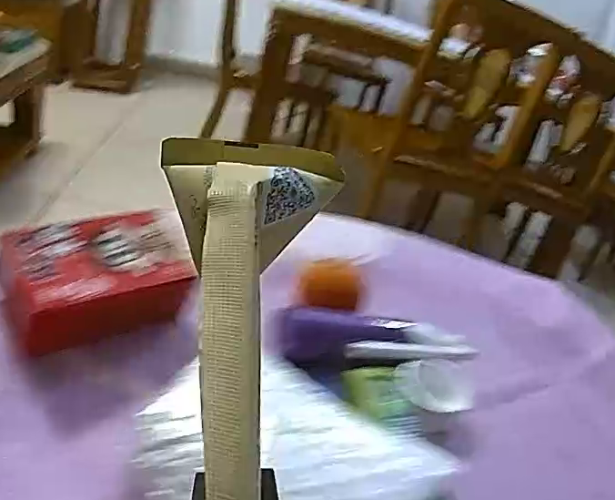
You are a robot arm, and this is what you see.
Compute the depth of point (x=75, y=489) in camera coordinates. It's roughly 0.17m from the lens.
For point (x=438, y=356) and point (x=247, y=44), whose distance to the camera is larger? Point (x=247, y=44) is the farther one.
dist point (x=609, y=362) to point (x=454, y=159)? Best guess: 1.32m.
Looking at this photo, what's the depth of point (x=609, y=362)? It's about 0.36m away.
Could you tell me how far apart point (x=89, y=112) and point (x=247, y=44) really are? Looks like 1.18m.
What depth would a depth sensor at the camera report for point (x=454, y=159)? About 1.61m from the camera.
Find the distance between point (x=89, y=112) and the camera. 2.57m or so.
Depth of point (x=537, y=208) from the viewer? About 1.80m from the camera.
